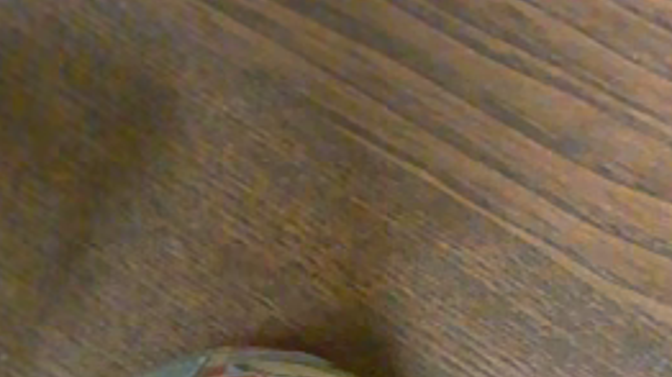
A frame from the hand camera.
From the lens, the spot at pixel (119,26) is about fourteen centimetres away.
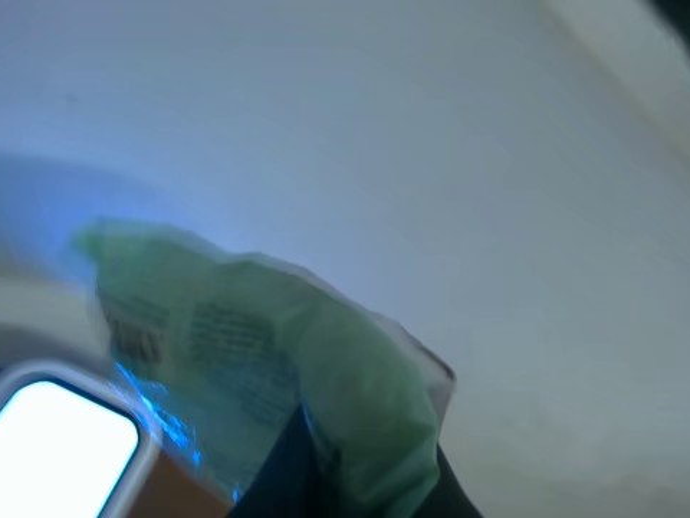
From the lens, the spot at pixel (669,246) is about twenty-four centimetres away.
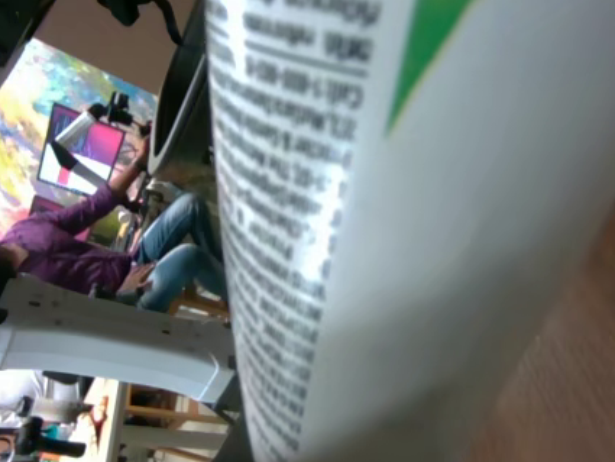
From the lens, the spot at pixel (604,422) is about thirty centimetres away.
